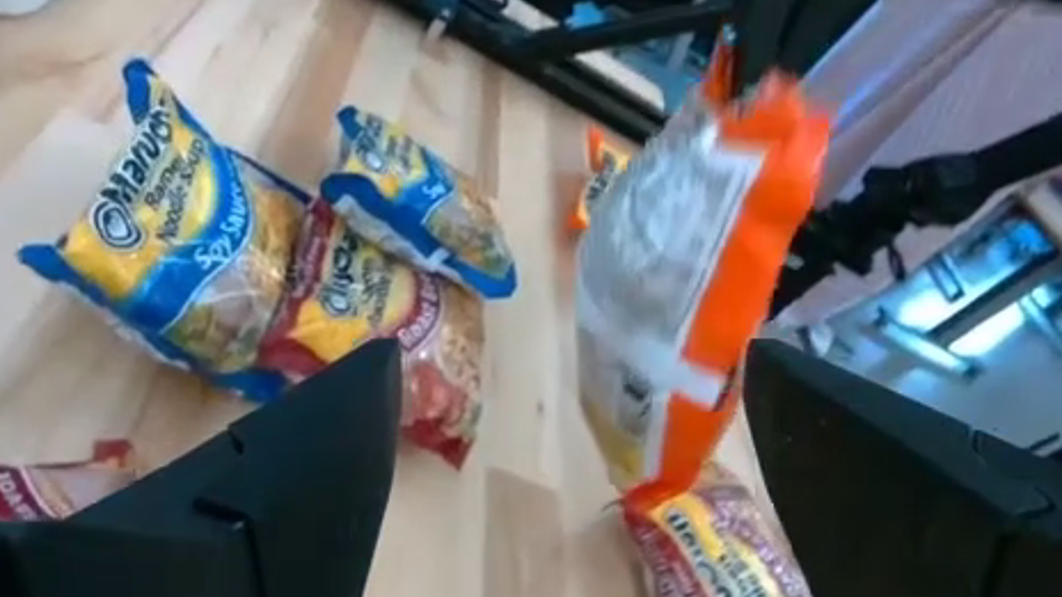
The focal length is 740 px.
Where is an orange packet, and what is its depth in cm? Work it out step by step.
Position in the image: (699, 213)
Edge pixels: (579, 244), (764, 312)
Size in pixels = sqrt((764 - 579)**2 + (312 - 244)**2) = 197 px
True size ~ 6.1 cm
Distance from the camera = focal length * true size / size in pixels = 740 * 6.1 / 197 = 22.9 cm
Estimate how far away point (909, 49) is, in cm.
258.6
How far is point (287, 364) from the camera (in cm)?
32.0
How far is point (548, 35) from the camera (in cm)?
72.9
